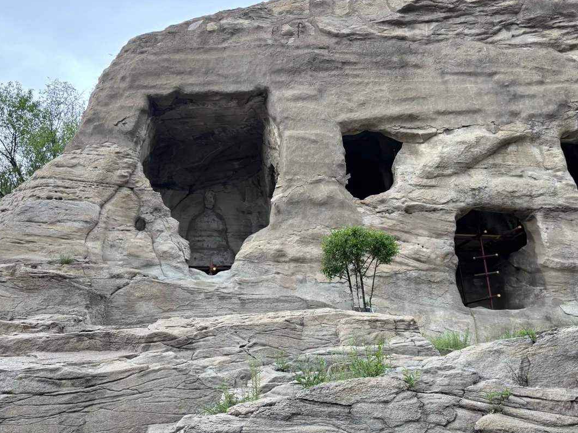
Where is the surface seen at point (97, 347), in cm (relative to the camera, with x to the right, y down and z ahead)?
(-212, 146, 733)

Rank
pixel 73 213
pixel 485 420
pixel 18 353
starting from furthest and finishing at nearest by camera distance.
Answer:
pixel 73 213
pixel 18 353
pixel 485 420

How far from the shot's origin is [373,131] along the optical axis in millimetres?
11937

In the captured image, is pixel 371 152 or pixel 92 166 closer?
pixel 92 166

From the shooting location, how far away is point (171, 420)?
20.7 ft

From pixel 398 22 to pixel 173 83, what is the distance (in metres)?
4.71

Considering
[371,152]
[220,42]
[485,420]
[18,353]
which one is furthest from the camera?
[371,152]

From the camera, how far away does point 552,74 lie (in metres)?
12.3

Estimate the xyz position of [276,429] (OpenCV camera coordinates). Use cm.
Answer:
(-10, 173, 532)

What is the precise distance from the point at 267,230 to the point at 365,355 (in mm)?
4323

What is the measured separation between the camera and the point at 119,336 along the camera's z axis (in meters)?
7.46

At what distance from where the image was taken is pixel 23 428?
604cm

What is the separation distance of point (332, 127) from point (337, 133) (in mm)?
153

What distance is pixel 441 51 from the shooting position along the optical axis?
1258 centimetres

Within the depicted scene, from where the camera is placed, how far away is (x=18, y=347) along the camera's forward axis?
23.3 ft

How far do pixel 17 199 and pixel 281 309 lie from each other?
183 inches

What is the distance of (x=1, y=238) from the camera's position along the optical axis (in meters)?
9.55

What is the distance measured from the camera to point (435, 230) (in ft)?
35.0

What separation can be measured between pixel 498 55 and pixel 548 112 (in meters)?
1.59

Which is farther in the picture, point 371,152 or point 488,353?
point 371,152

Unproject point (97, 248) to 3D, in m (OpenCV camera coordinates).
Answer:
(-2.85, 0.47, 9.81)

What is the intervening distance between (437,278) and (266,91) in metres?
4.70

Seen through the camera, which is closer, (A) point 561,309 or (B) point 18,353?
(B) point 18,353
